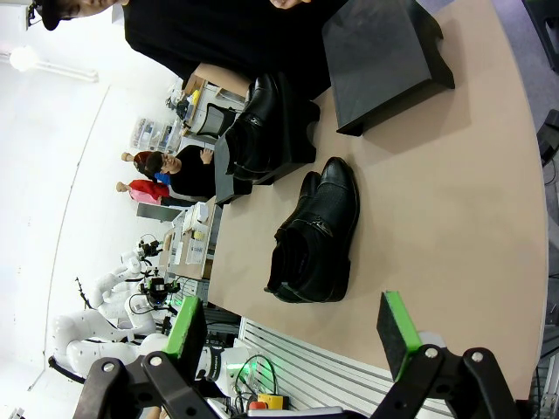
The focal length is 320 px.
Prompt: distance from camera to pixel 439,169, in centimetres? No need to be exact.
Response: Around 39 centimetres.

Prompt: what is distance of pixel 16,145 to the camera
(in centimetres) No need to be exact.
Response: Around 371 centimetres.

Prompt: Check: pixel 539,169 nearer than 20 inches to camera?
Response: Yes.

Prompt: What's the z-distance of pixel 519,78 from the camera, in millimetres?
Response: Around 290 millimetres.

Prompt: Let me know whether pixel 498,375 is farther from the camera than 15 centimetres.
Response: No.

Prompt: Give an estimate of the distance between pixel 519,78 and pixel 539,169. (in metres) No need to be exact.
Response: Around 0.13 metres.

